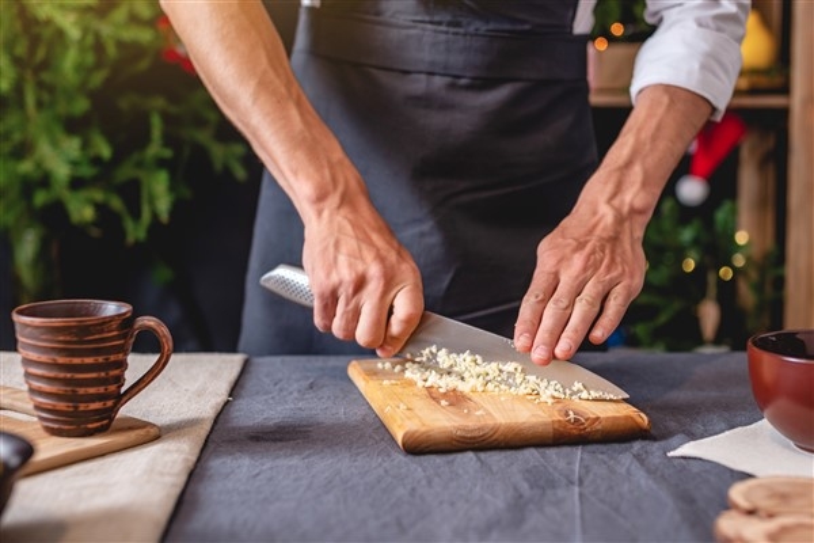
Query: how wide the brown mug at (82, 361) is (millimetres)?
Result: Best guess: 110 millimetres.
Query: How long is the knife at (451, 337), as best you can tell (millimetres)?
Result: I'd guess 328 millimetres.
Query: Is the brown mug at (82, 361) or the knife at (451, 337) the nearer one?
Result: The closer one is the brown mug.
Query: Could you estimate how far the wooden cutting board at (486, 414) is from the camera (millimetres)?
Result: Approximately 1155 millimetres.
